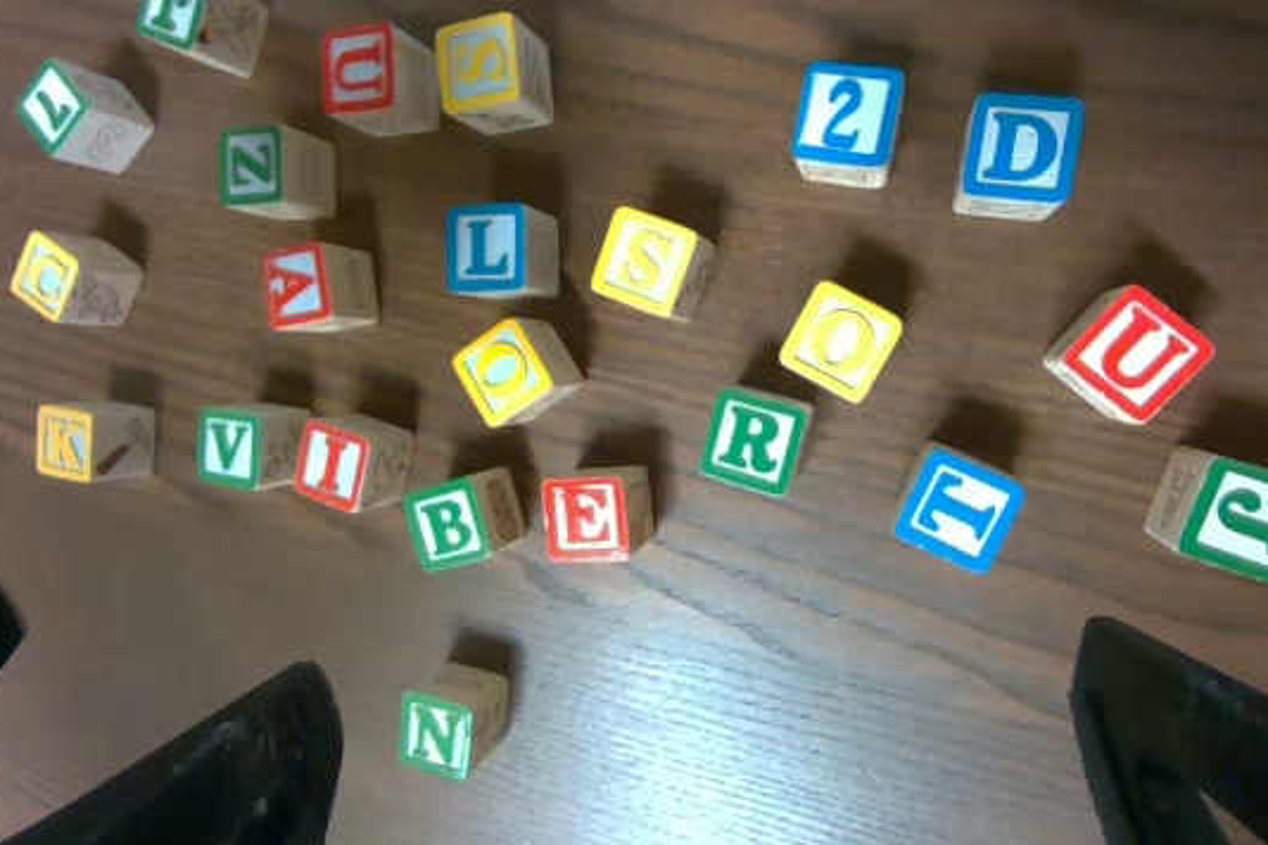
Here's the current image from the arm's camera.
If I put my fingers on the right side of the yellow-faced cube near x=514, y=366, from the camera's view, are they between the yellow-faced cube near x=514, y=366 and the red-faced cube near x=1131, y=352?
yes

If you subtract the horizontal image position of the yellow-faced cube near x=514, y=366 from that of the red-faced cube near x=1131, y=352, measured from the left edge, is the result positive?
yes

